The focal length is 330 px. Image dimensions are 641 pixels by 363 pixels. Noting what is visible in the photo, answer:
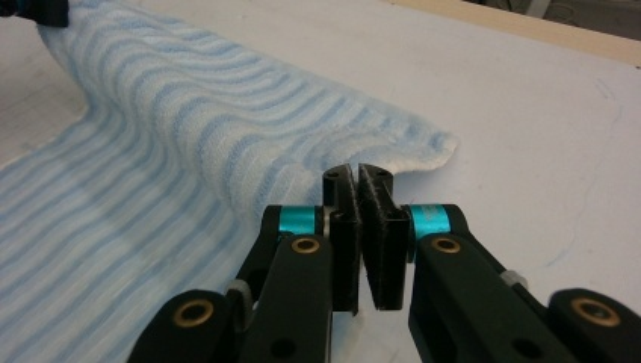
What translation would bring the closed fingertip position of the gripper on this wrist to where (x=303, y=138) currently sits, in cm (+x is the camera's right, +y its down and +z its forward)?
(-2.0, -3.4, 10.0)

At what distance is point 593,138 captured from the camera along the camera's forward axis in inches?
7.78

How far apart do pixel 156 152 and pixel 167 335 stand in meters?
0.190

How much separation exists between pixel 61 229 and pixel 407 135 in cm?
21.5

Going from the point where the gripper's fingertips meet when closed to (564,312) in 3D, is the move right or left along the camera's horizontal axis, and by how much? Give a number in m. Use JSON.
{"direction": "right", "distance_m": 0.032}

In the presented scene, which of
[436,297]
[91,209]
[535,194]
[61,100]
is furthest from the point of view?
[61,100]

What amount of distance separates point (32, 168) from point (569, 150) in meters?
0.350

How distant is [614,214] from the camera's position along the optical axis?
168 mm

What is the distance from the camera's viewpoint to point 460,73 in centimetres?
24.6

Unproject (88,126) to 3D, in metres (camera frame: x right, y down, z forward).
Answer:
(-0.177, -0.042, 0.249)

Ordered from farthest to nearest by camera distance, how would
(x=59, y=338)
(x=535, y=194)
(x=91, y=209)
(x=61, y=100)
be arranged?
(x=61, y=100)
(x=91, y=209)
(x=535, y=194)
(x=59, y=338)

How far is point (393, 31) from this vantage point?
28.8 cm

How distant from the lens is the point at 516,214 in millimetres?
173

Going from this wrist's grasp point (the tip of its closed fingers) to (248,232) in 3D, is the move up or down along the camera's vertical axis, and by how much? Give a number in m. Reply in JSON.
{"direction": "down", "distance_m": 0.021}

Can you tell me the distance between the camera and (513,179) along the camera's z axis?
7.32 inches

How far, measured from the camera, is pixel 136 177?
0.212 meters

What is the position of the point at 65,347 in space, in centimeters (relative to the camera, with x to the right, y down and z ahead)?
(-12.0, 7.8, 15.4)

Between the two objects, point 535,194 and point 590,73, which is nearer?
point 535,194

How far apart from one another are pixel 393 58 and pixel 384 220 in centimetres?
22.0

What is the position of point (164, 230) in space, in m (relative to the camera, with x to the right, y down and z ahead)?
(-0.089, 0.028, 0.187)

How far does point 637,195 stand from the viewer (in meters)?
0.173

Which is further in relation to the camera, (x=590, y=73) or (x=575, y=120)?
(x=590, y=73)

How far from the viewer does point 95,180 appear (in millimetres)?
215

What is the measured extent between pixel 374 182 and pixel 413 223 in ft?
0.058

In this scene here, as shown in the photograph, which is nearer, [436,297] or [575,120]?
[436,297]

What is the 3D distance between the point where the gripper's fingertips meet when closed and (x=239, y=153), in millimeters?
75

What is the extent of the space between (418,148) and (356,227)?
0.130 meters
